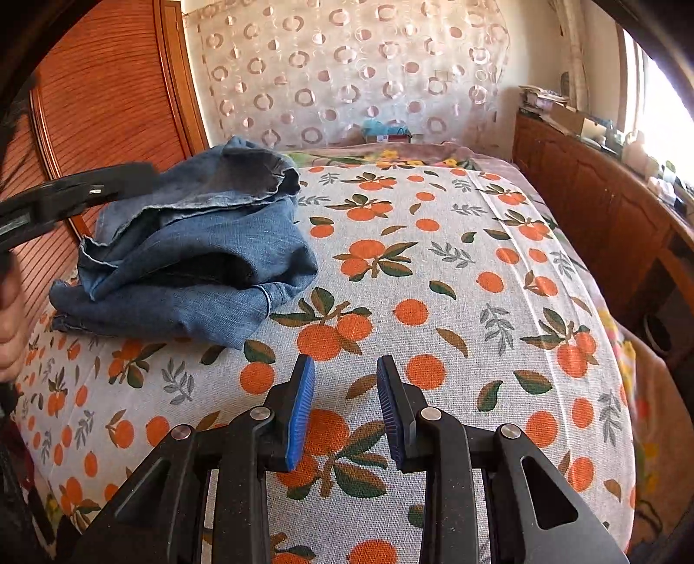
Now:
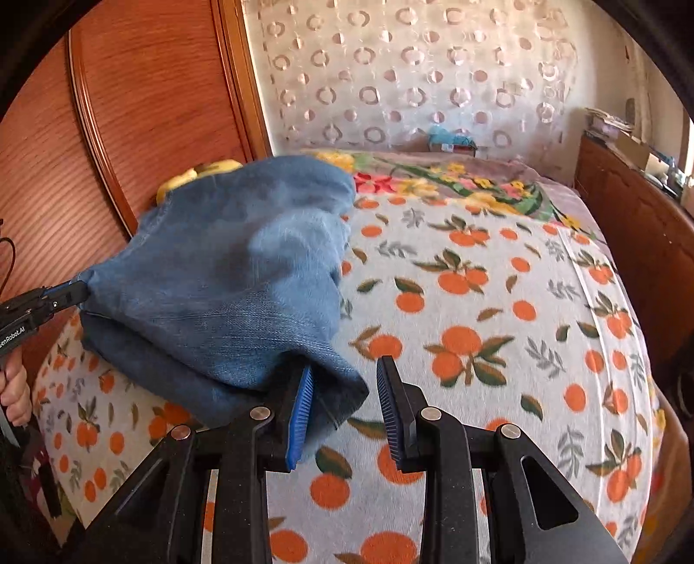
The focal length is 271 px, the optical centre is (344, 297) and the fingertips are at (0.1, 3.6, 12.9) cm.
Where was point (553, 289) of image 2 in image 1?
[458, 209]
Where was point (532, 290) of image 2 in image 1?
[436, 211]
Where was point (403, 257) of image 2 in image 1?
[323, 206]
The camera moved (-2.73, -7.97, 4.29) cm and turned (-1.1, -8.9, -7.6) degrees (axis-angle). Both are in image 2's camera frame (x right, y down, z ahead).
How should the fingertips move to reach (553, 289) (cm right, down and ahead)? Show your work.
Match in image 1: (458, 209)
Lens distortion: too large to triangulate
Estimated depth ≈ 22.2 cm
Right of the camera ≈ 22.0 cm
Down from the camera ≈ -0.9 cm
From the fingertips = (right, down, depth) − fingertips = (22.0, -0.9, 22.2) − (0.1, 3.6, 12.9) = (21.9, -4.5, 9.3) cm
Between the fingers? no
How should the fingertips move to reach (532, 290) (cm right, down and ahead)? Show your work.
Match in image 1: (436, 211)
Lens distortion: too large to triangulate
Estimated depth ≈ 22.5 cm
Right of the camera ≈ 19.0 cm
Down from the camera ≈ -0.7 cm
From the fingertips = (right, down, depth) − fingertips = (19.0, -0.7, 22.5) − (0.1, 3.6, 12.9) = (18.9, -4.3, 9.6) cm
Between the fingers? no
